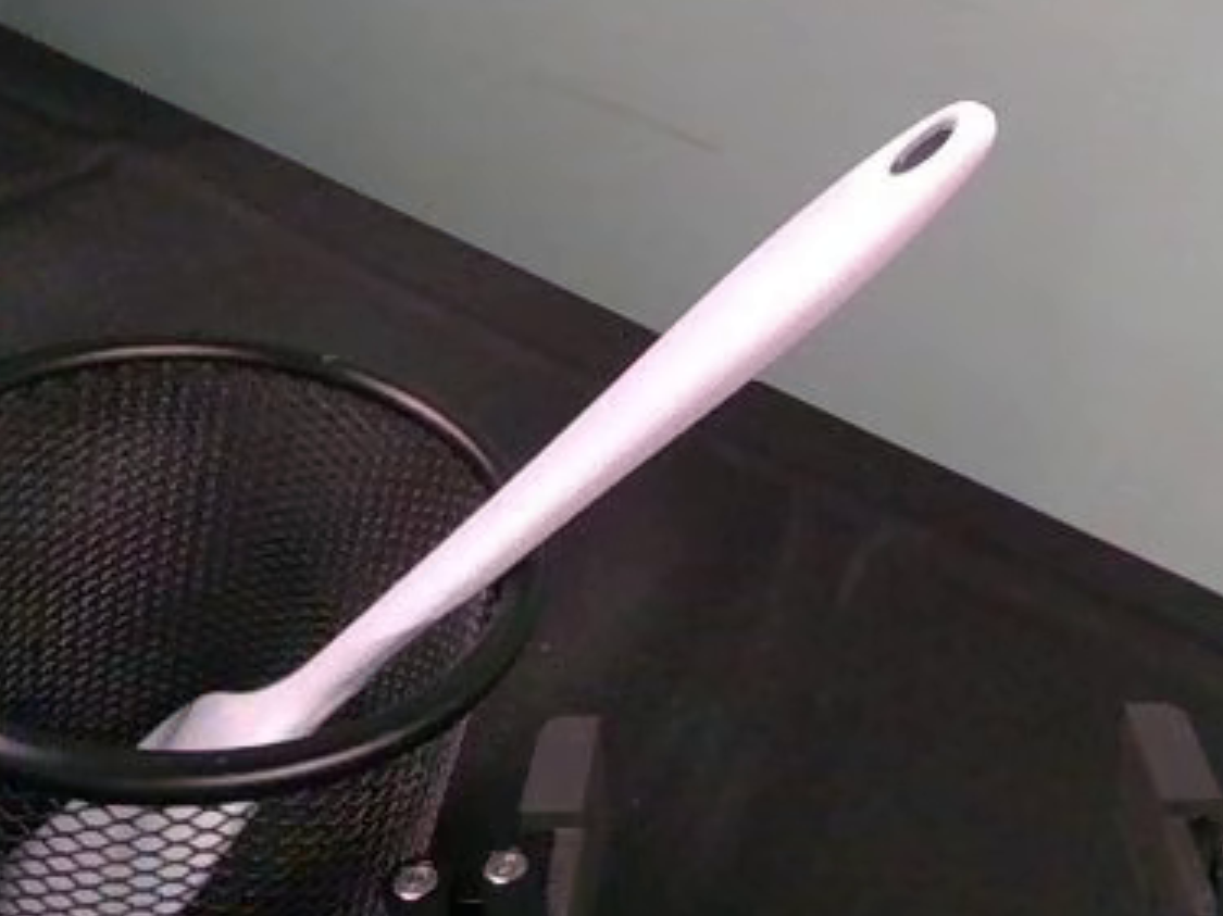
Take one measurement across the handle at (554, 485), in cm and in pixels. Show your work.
True size ≈ 13.2 cm
Endpoints: (303, 701), (989, 113)
Size in pixels = sqrt((989 - 303)^2 + (701 - 113)^2) = 904 px
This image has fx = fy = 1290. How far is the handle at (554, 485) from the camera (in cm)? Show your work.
Distance = focal length * true size / size in pixels = 1290 * 13.2 / 904 = 18.8 cm
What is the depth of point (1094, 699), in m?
0.355
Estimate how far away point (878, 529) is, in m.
0.388
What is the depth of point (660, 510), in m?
0.368
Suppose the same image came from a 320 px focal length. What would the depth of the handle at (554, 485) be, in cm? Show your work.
Distance = focal length * true size / size in pixels = 320 * 13.2 / 904 = 4.7 cm
